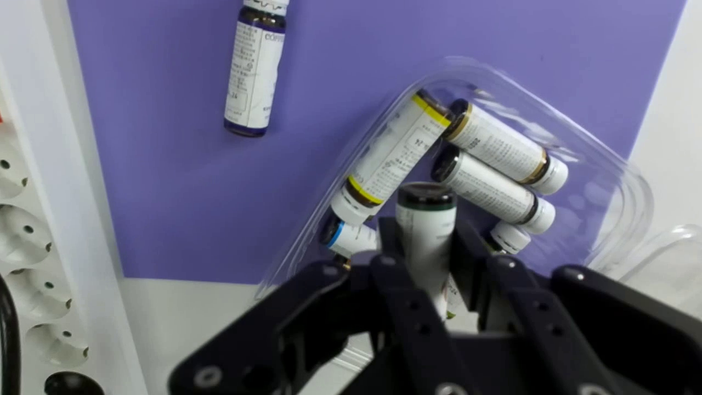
the spot at pixel <13, 94> vs the held bottle at <425, 219> nearer camera	held bottle at <425, 219>
viewer distance to the tray at <592, 192> (millimetres)	260
the spot at pixel <44, 53> camera range (millimetres)	215
the spot at pixel <161, 300> depth from viewpoint (millimetres)	297
extra camera distance the spot at pixel <470, 220> compared to the spot at pixel <227, 113> (millimetres)	49
the spot at pixel <55, 240> z distance from camera (millimetres)	229
depth of the spot at pixel <94, 191> (millimetres)	257
